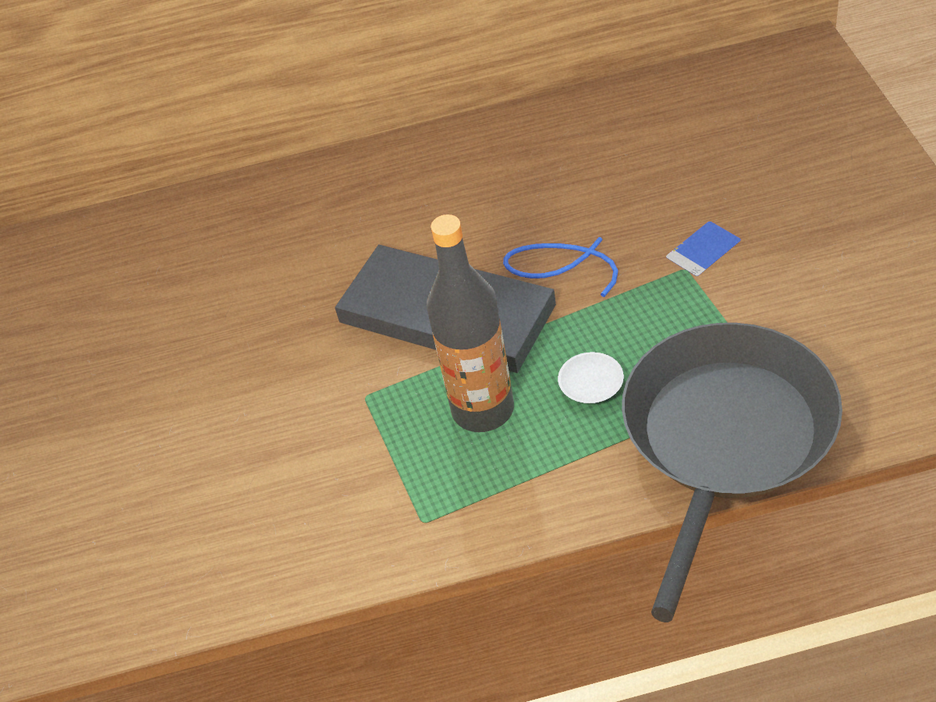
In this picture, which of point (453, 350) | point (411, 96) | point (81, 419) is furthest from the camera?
point (411, 96)

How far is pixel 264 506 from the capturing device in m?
1.47

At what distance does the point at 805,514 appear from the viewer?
2.06 metres

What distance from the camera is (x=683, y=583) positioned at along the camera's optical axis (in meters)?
1.26

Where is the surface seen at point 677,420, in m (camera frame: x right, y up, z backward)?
(0.240, -0.080, -1.462)

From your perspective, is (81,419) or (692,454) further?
(81,419)

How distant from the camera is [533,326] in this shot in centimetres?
155.1

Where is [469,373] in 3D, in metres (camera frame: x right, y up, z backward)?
(0.002, -0.025, -1.412)

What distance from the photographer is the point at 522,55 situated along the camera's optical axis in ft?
6.02

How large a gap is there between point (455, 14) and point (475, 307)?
587 millimetres

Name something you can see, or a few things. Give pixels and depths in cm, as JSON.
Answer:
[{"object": "pan", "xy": [727, 422], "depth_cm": 145.1}, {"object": "bottle", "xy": [468, 335], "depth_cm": 136.5}]

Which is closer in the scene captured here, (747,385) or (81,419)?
(747,385)

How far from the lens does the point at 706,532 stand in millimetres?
2060

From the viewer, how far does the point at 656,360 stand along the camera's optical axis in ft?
4.88

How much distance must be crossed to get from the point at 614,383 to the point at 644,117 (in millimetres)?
494

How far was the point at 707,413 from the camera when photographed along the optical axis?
1464 mm

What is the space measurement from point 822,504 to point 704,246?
63.2 cm

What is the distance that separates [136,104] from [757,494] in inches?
38.91
